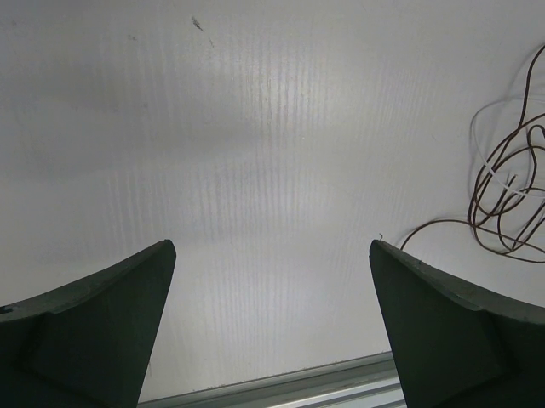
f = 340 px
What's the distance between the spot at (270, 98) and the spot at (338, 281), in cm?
Around 15.5 centimetres
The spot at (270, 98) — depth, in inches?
Around 7.8 inches
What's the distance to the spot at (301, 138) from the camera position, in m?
Around 0.215 metres
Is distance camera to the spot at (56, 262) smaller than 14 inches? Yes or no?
Yes
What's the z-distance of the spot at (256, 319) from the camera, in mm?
Around 264 millimetres
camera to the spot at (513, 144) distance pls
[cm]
Around 26.8 centimetres
